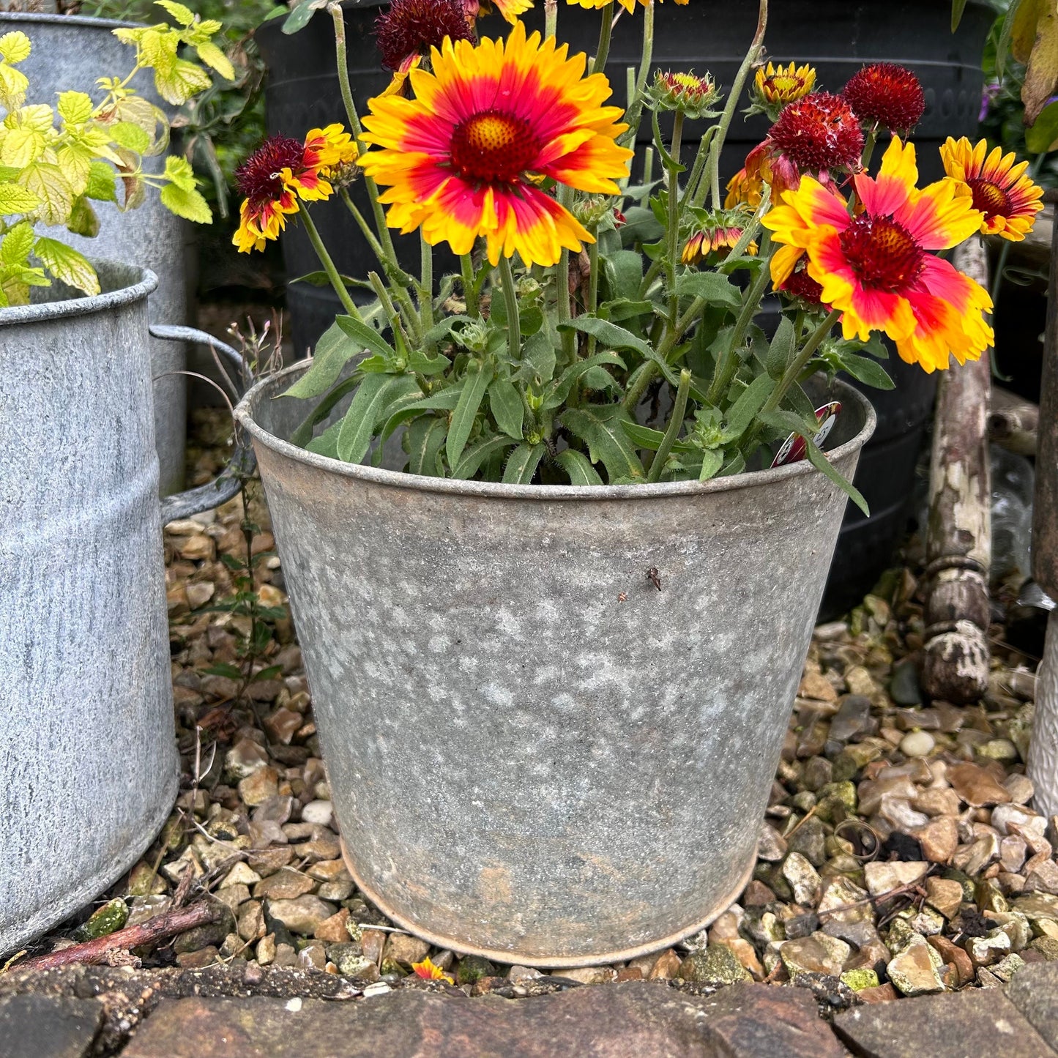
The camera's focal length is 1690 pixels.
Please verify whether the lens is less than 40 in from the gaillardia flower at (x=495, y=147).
yes
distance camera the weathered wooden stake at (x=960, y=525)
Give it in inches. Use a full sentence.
The z-distance from the camera to the weathered wooden stake at (x=960, y=525) is 38.4 in.
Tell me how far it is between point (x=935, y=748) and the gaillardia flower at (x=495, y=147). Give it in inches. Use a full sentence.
From point (x=935, y=748) to the gaillardia flower at (x=495, y=147) it is 18.4 in.
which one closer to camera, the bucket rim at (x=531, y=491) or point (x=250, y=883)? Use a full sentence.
Weighing the bucket rim at (x=531, y=491) against point (x=250, y=883) for camera distance, the nearer is the bucket rim at (x=531, y=491).
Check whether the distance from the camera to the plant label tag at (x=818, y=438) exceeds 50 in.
no
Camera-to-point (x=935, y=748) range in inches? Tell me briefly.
Point (x=935, y=748) appears at a camera distance of 34.7 in.
